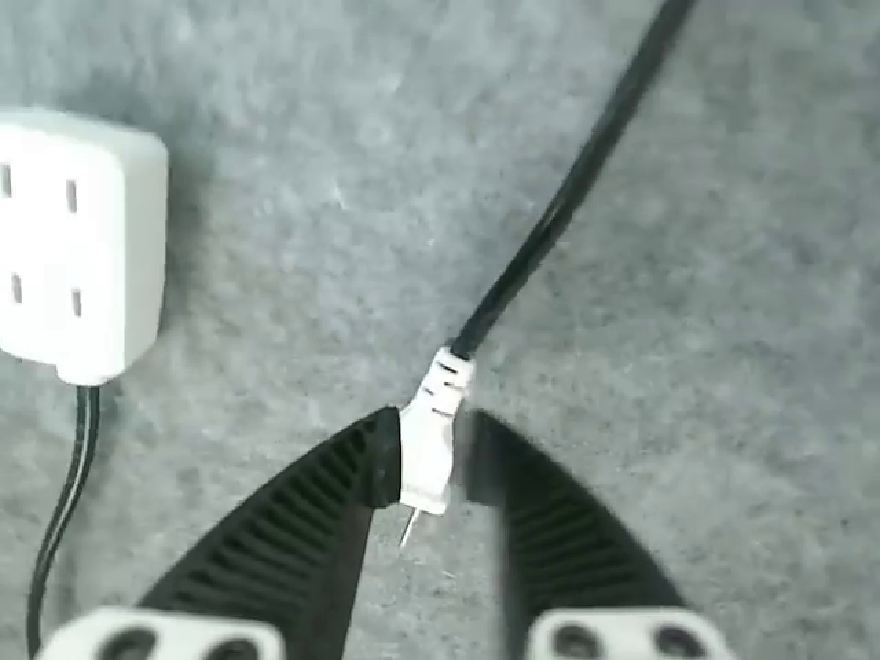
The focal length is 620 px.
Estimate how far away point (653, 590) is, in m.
0.083
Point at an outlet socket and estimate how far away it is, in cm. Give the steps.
Pixel: (77, 246)
Endpoints: (84, 117), (84, 385)
Size in the image = 385 - 117 = 268 px
Actual size ~ 5.7 cm
Depth = focal length * actual size / size in the image = 620 * 5.7 / 268 = 13.2 cm
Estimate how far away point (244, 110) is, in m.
0.134
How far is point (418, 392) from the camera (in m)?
0.153
